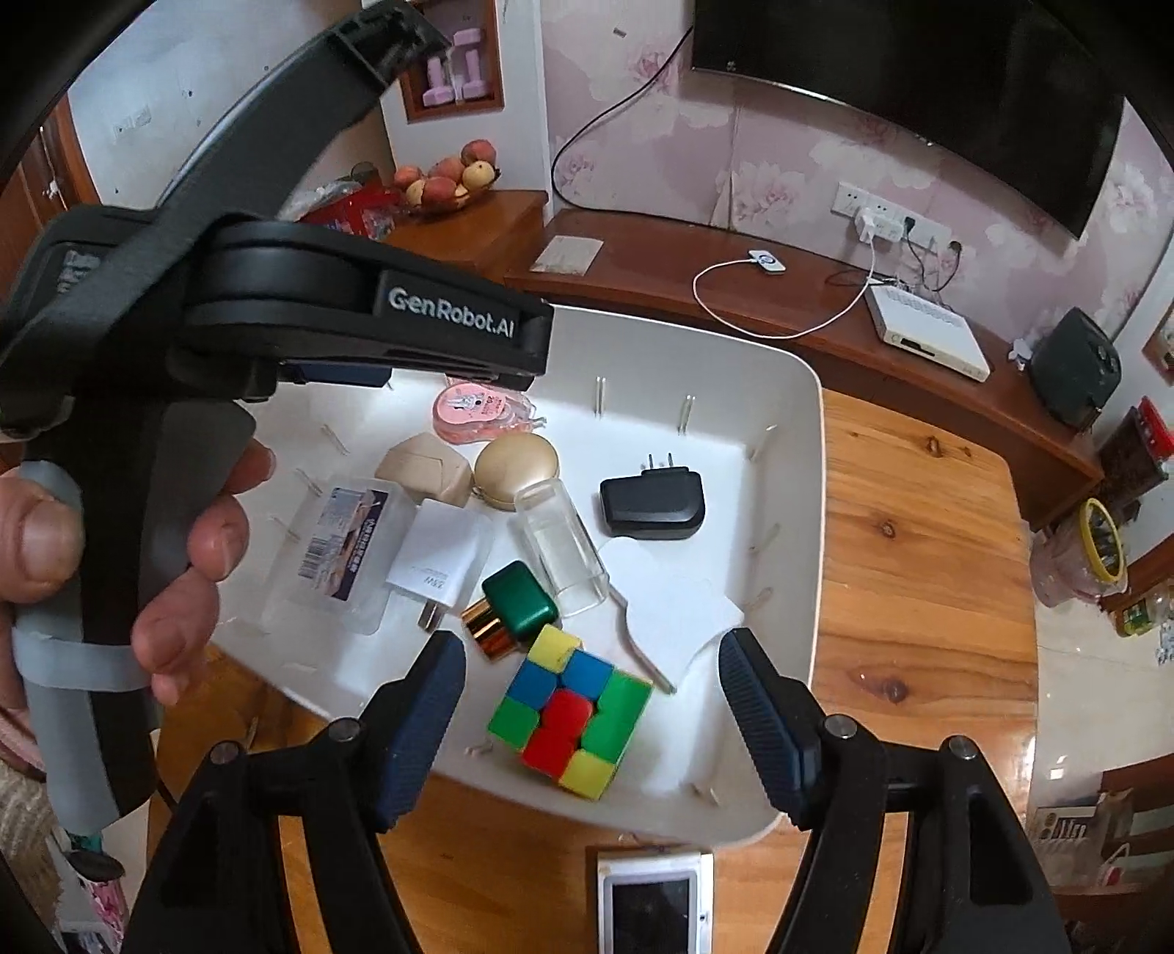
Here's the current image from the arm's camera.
Input: If something were placed exactly halfway between the white charger and the white card at pixel x=679, y=617, would it appear to the right of the white charger?
Output: yes
Input: Moving from the white charger to the black plug adapter, does the horizontal pixel coordinate increase?
Output: yes
Input: If a printer prints this photo starting from its bottom edge, which of the pink tape dispenser or the white card at pixel x=679, y=617 gets printed first?
Output: the white card
